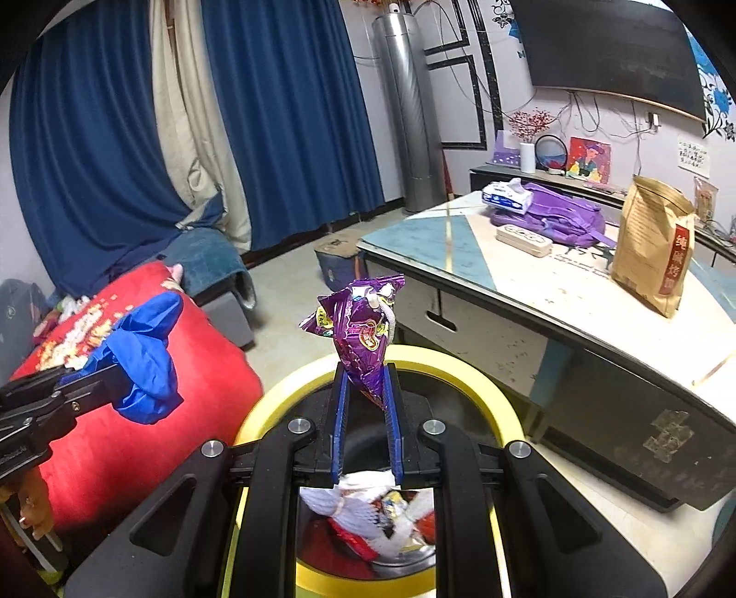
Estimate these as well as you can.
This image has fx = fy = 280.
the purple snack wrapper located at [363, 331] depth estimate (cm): 10.9
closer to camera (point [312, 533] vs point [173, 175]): point [312, 533]
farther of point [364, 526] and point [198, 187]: point [198, 187]
